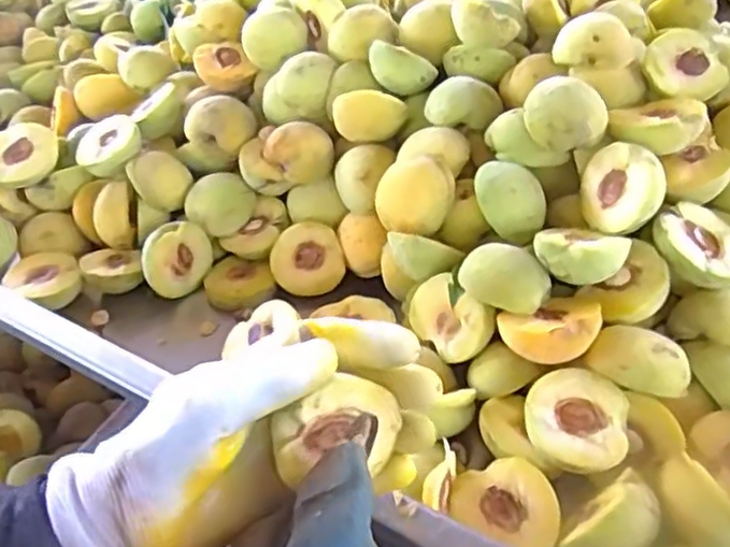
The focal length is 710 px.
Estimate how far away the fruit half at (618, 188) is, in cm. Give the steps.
Edges: (623, 142), (623, 234)
True span: about 6.1 cm
Span in pixels = 234 - 142 = 92 px
Distance = focal length * true span / span in pixels = 710 * 6.1 / 92 = 47.1 cm
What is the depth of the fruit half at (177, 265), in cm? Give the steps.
Edges: (176, 221), (176, 298)
True span: about 6.3 cm
Span in pixels = 298 - 221 = 77 px
Distance = focal length * true span / span in pixels = 710 * 6.3 / 77 = 58.1 cm
